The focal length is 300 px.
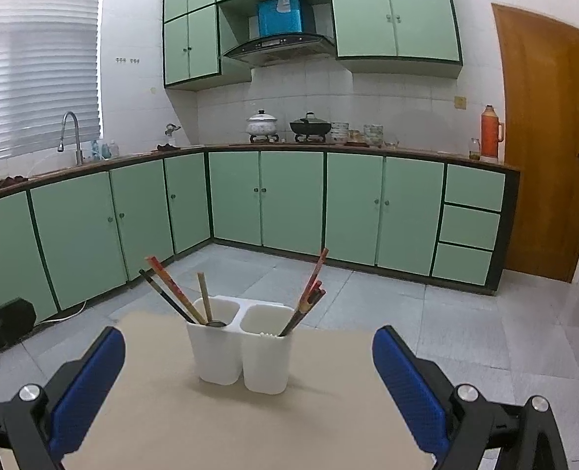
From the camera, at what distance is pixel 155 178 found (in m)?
1.771

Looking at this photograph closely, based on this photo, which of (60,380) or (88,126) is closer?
(60,380)

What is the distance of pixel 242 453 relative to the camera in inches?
11.96

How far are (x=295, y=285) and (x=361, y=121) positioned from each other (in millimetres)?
1325

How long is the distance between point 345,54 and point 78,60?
185.4 centimetres

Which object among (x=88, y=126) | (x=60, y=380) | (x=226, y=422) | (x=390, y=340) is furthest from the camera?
(x=88, y=126)

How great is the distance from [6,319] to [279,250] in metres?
2.098

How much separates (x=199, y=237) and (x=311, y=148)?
3.598ft

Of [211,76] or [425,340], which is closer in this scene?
[425,340]

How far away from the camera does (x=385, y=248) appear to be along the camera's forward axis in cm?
182.2

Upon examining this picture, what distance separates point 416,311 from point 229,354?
4.453 feet

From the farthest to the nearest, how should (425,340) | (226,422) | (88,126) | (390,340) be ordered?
(88,126)
(425,340)
(226,422)
(390,340)

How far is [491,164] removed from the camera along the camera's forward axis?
1379 mm

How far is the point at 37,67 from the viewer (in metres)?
1.240

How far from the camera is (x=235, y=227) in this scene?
2290 millimetres

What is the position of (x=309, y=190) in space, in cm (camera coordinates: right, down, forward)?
(13.1, -28.3, 193.6)

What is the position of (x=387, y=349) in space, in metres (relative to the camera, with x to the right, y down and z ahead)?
(0.040, 0.044, 0.110)

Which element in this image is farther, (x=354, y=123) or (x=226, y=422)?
(x=354, y=123)

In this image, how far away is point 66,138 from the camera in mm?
1582

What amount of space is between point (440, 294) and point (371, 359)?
1.410m

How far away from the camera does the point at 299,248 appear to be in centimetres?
210.6

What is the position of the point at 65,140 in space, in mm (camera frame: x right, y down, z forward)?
(-1503, -680, 1578)

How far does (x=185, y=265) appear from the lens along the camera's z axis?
200.8cm
